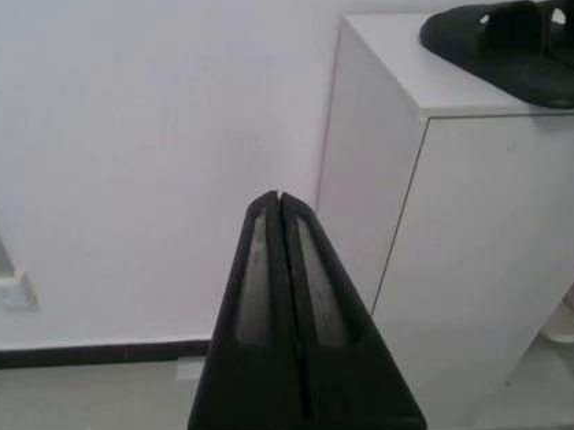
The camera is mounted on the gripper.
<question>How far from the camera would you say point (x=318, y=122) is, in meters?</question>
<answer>0.77 m.</answer>
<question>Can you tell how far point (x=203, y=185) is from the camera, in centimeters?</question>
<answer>81 cm.</answer>
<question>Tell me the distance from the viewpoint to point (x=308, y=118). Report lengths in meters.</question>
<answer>0.76 m.</answer>
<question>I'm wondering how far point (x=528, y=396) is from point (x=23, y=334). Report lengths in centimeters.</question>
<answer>115 cm.</answer>
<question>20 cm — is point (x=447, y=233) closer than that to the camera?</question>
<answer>No.</answer>
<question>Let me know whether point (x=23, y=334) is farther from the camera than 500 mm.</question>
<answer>Yes.</answer>
